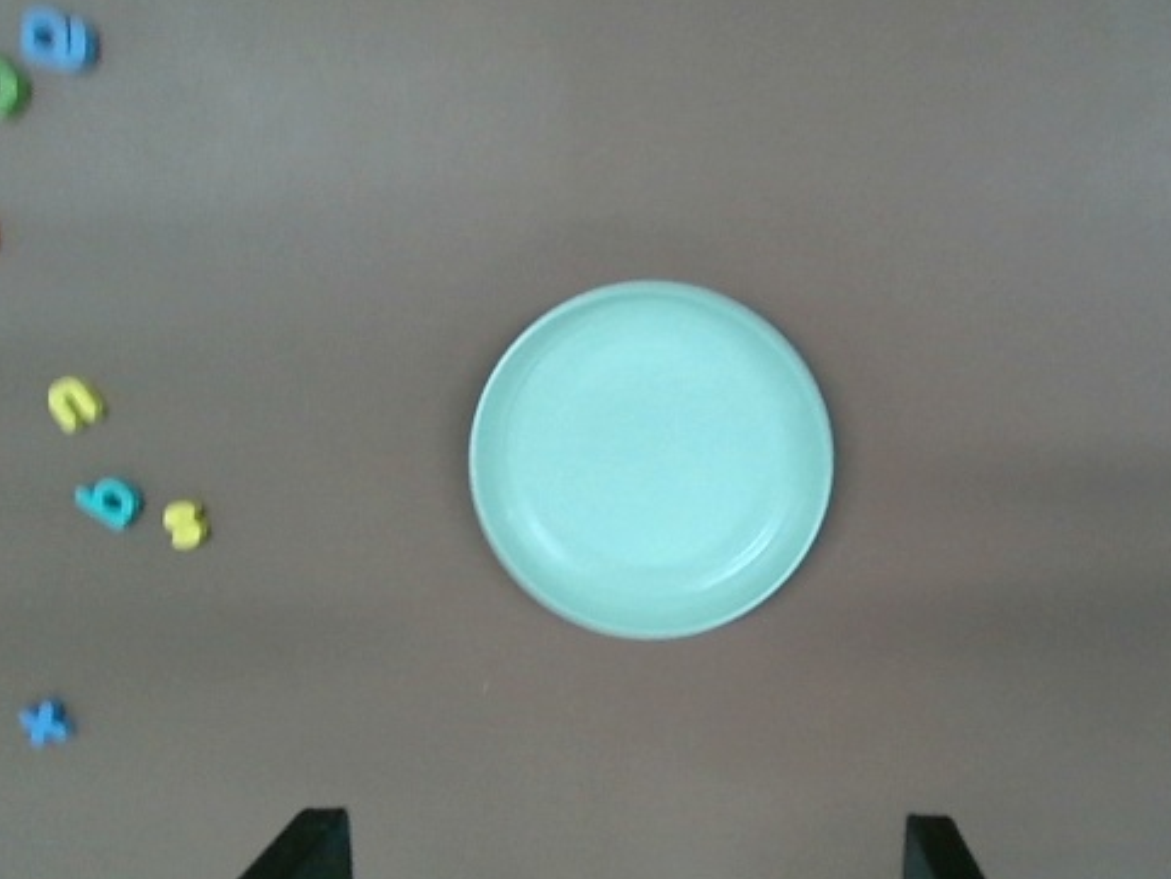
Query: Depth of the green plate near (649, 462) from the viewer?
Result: About 535 mm.
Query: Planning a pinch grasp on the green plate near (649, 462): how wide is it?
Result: About 201 mm.
